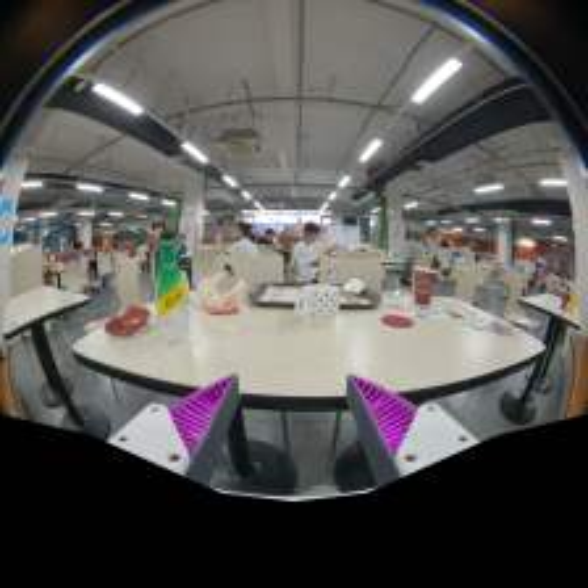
**what depth is the small white cup at <318, 303> at**
51.7 centimeters

**what depth is the red packet at <127, 321> at**
39.1 centimeters

**what depth is the surface at <366, 318> at**
57.7 centimeters

**what depth is the green bottle at <171, 279> at**
36.8 centimeters

**what depth is the long white table at <276, 360> at**
36.1 centimeters

**what depth is the surface at <297, 321> at**
55.0 centimeters

**The red cup at <423, 287> is how far from the camera?**
69.8 centimeters

**How distant is the small white cup at <318, 303> from the red packet at <127, 321>?**
43.5 centimeters

